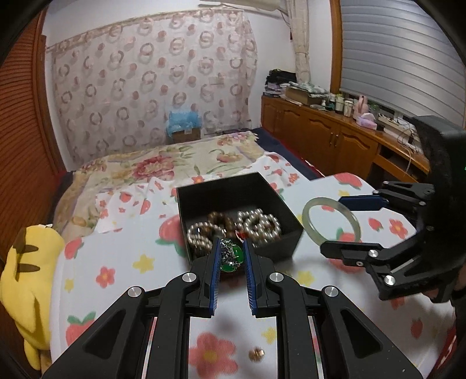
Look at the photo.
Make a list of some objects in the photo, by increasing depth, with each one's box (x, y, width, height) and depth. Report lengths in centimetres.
1. pearl bracelet: [187, 222, 39, 29]; 20.9 cm
2. pearl bracelet: [236, 209, 45, 36]; 23.0 cm
3. black open box: [177, 173, 126, 91]; 28.0 cm
4. pink bottle: [353, 95, 16, 25]; 106.8 cm
5. wooden cabinet: [333, 126, 45, 52]; 109.3 cm
6. cardboard box: [285, 87, 38, 19]; 141.2 cm
7. wooden cabinet: [298, 114, 41, 62]; 141.6 cm
8. cardboard box: [171, 127, 30, 17]; 167.4 cm
9. blue plastic bag: [166, 111, 36, 26]; 175.0 cm
10. wooden cabinet: [276, 108, 28, 47]; 175.1 cm
11. wooden cabinet: [261, 101, 19, 33]; 197.3 cm

